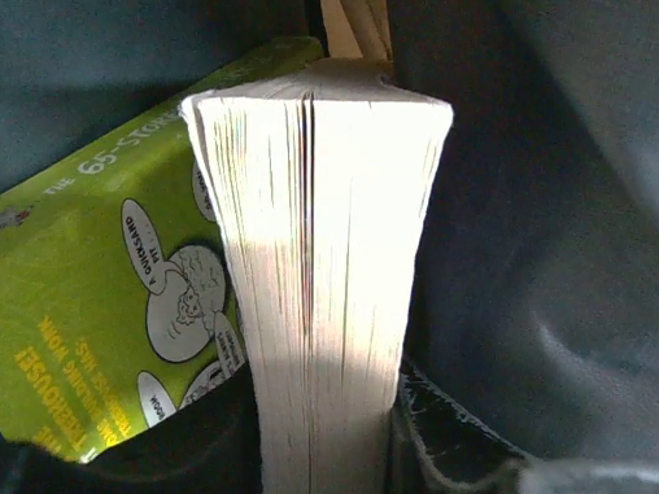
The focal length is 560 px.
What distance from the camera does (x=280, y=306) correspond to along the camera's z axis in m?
0.087

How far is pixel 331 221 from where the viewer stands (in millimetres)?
82

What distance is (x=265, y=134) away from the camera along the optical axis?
77mm

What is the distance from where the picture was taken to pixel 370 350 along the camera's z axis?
0.090 m

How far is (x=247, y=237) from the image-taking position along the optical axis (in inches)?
3.28

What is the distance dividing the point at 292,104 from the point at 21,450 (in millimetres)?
51

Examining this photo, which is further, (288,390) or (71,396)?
(71,396)

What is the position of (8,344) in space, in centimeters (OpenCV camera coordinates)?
(-6.1, 1.9, 10.9)

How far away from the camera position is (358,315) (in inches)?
3.46

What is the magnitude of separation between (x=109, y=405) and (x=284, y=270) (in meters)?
0.071

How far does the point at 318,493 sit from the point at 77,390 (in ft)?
0.193

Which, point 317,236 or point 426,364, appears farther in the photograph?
point 426,364

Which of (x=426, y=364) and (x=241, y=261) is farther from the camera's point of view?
(x=426, y=364)

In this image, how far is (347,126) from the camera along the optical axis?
0.077 meters

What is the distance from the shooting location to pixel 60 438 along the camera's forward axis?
0.120m

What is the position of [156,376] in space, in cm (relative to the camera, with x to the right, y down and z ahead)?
(-4.4, 3.3, 14.4)
